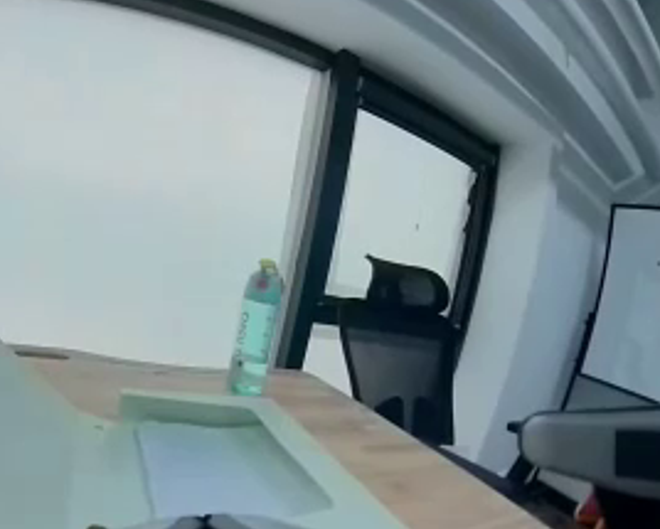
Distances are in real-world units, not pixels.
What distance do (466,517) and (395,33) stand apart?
122.2 cm

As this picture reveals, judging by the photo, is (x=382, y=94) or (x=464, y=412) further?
(x=464, y=412)

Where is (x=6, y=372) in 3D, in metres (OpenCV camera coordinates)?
(-0.351, 0.115, 0.291)

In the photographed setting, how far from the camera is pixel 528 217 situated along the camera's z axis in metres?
1.638

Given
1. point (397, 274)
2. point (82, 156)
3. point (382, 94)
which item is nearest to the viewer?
point (82, 156)

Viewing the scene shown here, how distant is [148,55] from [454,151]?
4.078 ft

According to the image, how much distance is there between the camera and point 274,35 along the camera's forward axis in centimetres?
114.3

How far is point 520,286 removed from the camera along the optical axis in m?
1.601

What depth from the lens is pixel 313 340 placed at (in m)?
1.324

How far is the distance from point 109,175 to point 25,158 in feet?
0.809

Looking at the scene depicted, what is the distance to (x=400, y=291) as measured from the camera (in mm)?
1201

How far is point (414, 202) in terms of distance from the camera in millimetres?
1562

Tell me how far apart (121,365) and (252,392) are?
283 mm

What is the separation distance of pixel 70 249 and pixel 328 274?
82.9 cm

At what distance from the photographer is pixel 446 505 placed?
1.538ft

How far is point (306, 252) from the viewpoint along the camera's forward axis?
1.242 metres

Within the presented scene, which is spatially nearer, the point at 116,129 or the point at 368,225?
the point at 116,129

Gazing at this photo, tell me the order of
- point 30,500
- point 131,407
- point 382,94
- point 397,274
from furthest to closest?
1. point 382,94
2. point 397,274
3. point 131,407
4. point 30,500

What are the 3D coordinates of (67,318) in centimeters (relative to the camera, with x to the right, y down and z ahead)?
(-73.9, 14.2, 87.1)

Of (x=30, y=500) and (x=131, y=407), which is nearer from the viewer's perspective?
(x=30, y=500)

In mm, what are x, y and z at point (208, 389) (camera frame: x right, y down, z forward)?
(-227, 245, 666)

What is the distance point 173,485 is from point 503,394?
156.9 centimetres

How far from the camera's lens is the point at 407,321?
119.8cm
